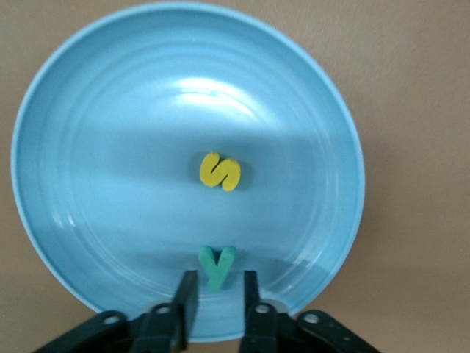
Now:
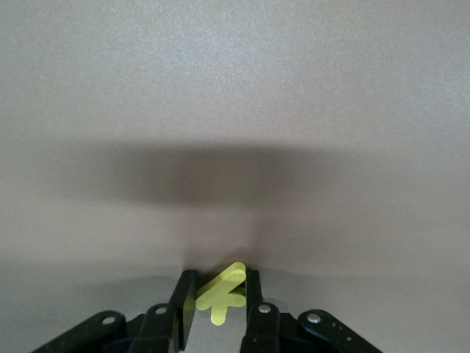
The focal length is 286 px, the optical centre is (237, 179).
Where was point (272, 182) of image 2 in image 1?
out of view
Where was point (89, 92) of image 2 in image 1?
out of view
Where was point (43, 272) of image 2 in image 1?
[439, 336]
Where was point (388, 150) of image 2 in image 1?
out of view
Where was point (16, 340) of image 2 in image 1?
out of view
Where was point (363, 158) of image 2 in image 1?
out of view
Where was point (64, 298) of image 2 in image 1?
out of view
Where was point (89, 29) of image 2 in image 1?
out of view
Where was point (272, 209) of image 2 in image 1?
out of view
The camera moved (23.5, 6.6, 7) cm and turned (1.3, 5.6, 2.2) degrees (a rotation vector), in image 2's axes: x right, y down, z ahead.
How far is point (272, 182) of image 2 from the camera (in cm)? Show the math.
Same point in image 1: out of view, so can't triangulate
Estimated depth ≈ 14.6 cm
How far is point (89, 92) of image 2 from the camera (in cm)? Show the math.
Same point in image 1: out of view, so can't triangulate
Estimated depth ≈ 13.0 cm
